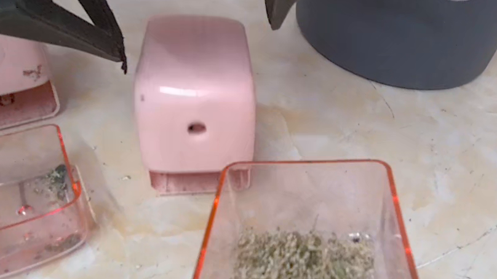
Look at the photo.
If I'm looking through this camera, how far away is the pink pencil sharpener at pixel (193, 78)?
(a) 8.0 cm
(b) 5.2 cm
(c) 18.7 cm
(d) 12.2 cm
(c)
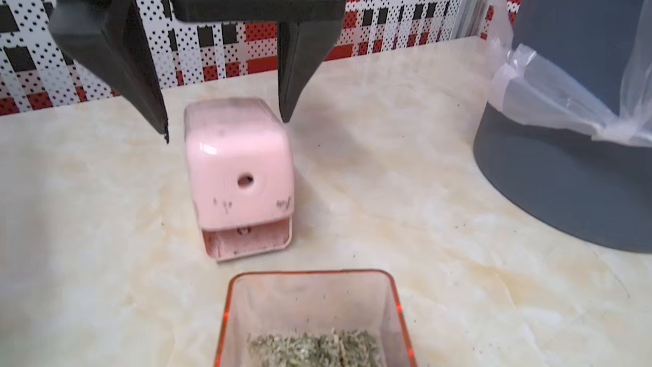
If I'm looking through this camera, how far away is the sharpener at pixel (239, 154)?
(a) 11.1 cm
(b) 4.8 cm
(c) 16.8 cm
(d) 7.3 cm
(c)
